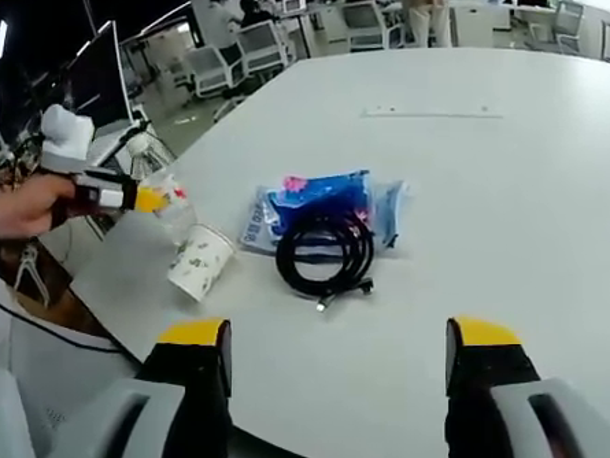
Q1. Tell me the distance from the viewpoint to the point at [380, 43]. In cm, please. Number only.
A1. 222.7

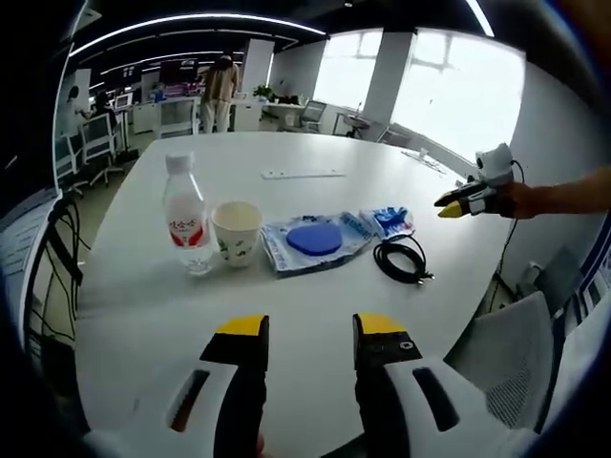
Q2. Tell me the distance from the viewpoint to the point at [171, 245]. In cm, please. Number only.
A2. 28.6

